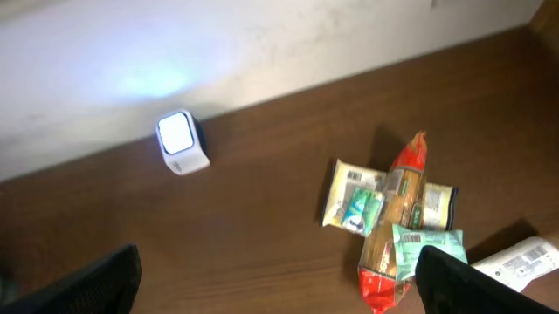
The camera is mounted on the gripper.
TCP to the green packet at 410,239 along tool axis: 26.7 cm.
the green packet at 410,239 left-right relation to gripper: Right.
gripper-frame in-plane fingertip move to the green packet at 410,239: 20.2 cm right, 22.3 cm down.
